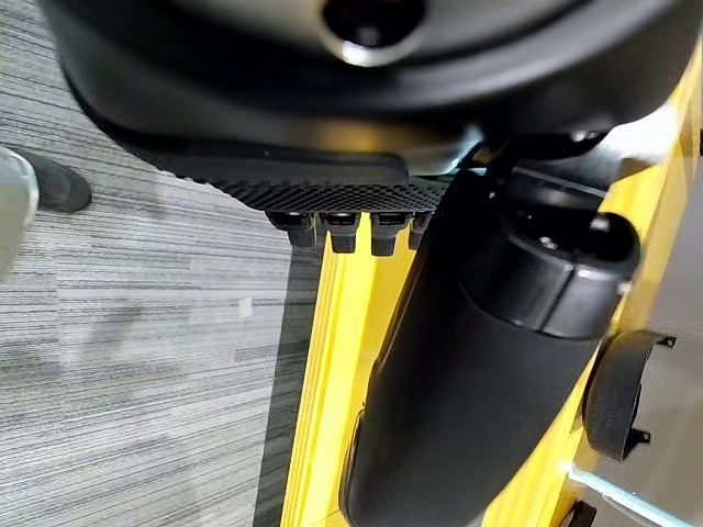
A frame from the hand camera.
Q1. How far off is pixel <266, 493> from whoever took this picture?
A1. About 0.853 meters.

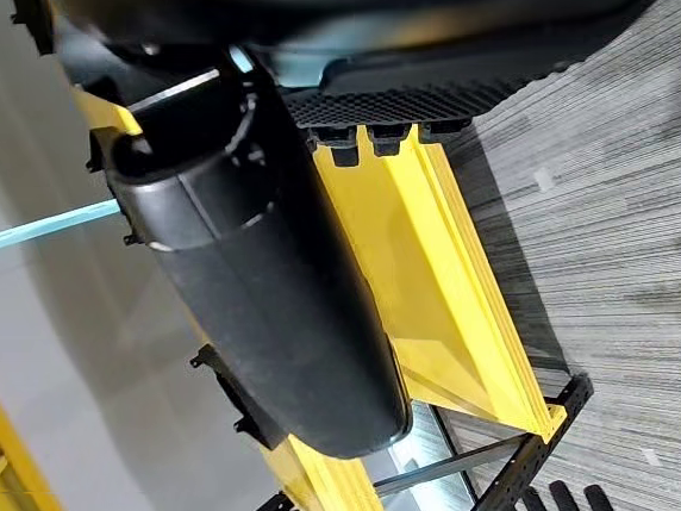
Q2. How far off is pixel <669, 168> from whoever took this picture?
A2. About 0.523 meters.

